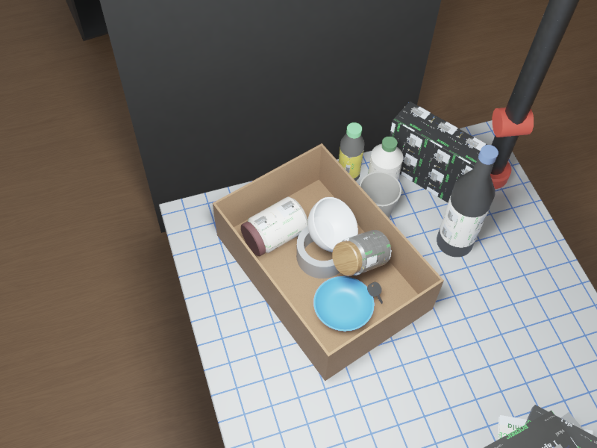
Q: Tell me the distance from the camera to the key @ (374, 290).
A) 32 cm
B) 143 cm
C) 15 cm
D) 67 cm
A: B
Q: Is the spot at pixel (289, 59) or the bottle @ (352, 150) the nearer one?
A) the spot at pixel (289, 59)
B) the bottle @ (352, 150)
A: B
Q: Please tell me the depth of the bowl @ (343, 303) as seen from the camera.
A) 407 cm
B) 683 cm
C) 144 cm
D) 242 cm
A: C
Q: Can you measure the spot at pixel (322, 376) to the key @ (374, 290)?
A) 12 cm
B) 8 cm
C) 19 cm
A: C
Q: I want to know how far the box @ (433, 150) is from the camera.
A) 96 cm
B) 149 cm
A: B
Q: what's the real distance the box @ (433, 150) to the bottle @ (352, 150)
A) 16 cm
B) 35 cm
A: A
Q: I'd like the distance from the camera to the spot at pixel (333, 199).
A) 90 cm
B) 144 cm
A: B
